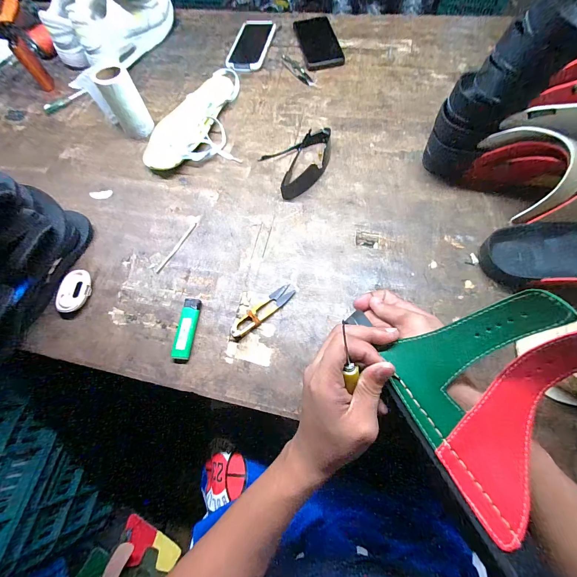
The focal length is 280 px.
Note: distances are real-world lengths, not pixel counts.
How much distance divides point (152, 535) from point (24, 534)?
0.771 ft

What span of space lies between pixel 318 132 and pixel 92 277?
16.60 inches

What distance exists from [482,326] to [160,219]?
45.3 centimetres

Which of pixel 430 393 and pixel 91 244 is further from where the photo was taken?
pixel 91 244

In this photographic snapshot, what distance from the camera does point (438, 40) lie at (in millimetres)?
573

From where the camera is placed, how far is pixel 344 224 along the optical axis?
43.2 centimetres

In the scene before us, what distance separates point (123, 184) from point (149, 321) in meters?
0.27

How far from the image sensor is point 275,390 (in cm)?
34.6

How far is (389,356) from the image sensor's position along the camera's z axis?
250 mm

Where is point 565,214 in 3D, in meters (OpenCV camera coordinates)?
(0.350, -0.094, 0.360)

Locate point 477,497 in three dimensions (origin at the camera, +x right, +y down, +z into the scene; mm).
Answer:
(144, 159, 216)

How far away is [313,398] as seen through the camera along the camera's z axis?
0.788 ft

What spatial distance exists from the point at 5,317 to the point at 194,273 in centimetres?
23.6

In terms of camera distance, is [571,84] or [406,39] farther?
[406,39]

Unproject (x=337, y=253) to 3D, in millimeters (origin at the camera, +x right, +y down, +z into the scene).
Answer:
(72, -51, 413)

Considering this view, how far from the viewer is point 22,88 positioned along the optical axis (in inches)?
24.02

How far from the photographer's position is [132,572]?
574mm

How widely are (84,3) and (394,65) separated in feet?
2.05

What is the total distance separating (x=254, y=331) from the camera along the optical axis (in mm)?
377

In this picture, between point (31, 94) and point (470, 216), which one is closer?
point (470, 216)

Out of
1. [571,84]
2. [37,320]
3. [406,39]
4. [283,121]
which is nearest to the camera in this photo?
[571,84]

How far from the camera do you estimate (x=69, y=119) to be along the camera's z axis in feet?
1.85

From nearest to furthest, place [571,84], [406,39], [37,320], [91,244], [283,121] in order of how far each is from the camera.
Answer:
[571,84] < [37,320] < [91,244] < [283,121] < [406,39]
